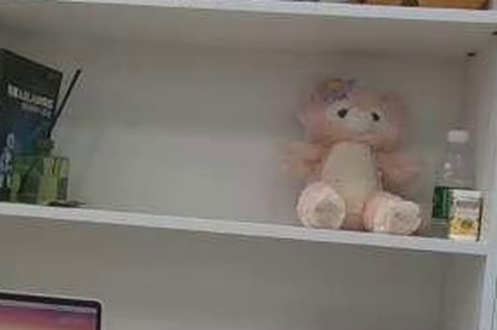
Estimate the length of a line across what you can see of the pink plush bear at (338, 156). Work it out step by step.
Physical size: about 20.0 cm
Edge pixels: (289, 156), (405, 156)
Apparent size = 405 - 289 = 116 px
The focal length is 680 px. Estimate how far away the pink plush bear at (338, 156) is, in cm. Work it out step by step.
Depth = focal length * physical size / apparent size = 680 * 20.0 / 116 = 117.2 cm
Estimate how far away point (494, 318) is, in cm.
102.5
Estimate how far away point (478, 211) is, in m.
1.062
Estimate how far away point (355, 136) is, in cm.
115.9
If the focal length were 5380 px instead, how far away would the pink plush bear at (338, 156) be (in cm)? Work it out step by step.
Depth = focal length * physical size / apparent size = 5380 * 20.0 / 116 = 927.6 cm
